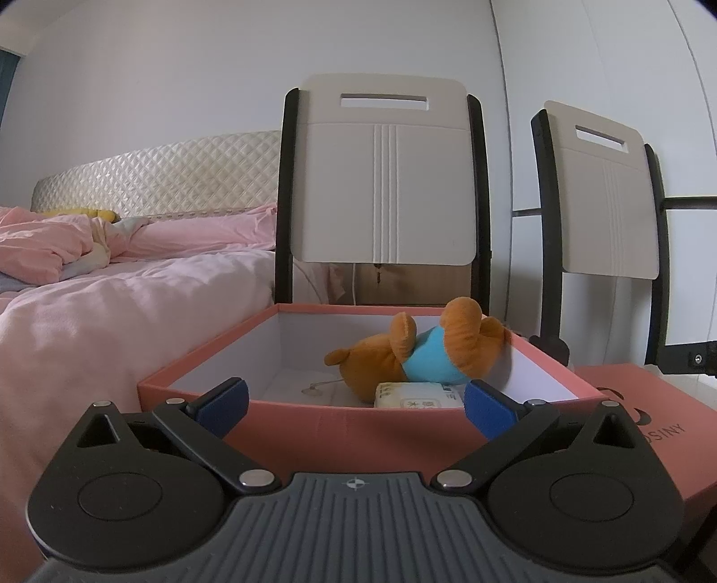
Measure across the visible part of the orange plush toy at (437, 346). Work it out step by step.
True span ≈ 20.0 cm
Edges: (340, 371), (505, 329)
Apparent span = √((505 - 340)² + (371 - 329)²) = 170 px
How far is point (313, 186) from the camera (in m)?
0.503
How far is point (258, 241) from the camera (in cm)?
91.7
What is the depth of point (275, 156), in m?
1.194
